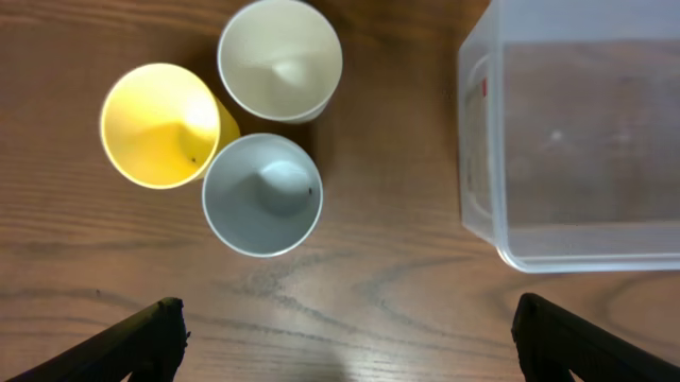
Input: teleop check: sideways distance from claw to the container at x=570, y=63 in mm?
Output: 201 mm to the right
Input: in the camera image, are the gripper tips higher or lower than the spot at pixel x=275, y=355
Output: higher
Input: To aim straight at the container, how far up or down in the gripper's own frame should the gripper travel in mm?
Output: 41 mm up
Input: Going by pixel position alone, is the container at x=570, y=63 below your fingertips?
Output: no
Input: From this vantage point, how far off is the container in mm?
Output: 302 mm
